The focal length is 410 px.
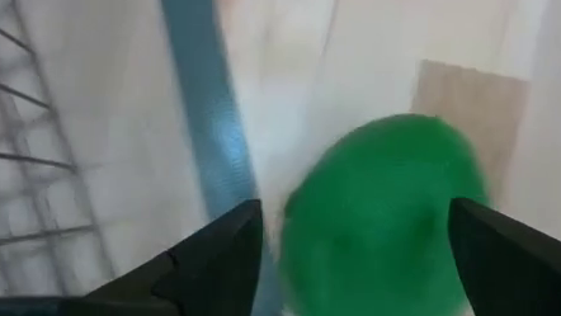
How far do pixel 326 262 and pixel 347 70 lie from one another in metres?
0.089

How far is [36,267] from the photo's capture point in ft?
0.659

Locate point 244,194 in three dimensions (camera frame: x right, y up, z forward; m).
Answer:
(-0.015, -0.016, 0.185)

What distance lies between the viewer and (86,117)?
197 millimetres

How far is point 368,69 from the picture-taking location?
17.5 cm

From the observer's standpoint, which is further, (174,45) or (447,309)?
(174,45)

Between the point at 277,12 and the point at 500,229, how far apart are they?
13.8 centimetres

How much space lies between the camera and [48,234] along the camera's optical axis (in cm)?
20.0

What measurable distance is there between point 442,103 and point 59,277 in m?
0.190

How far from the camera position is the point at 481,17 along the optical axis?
0.167 meters

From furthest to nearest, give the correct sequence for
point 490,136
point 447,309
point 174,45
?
1. point 174,45
2. point 490,136
3. point 447,309

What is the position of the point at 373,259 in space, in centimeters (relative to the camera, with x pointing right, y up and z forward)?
(2.7, -2.9, 11.8)

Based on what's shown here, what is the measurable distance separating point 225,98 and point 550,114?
0.140m

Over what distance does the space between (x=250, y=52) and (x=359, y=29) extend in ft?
0.162

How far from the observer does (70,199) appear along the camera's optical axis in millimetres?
198

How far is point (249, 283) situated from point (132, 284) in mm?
33

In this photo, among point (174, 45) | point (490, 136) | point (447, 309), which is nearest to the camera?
point (447, 309)

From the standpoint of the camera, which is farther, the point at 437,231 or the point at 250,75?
the point at 250,75

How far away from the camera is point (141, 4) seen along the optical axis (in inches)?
7.59

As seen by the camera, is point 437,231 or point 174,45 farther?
point 174,45

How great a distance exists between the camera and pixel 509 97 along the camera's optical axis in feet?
0.542

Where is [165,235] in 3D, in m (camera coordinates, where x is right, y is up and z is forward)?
(-0.051, -0.035, 0.191)

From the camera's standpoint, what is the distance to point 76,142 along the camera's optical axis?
19.8cm
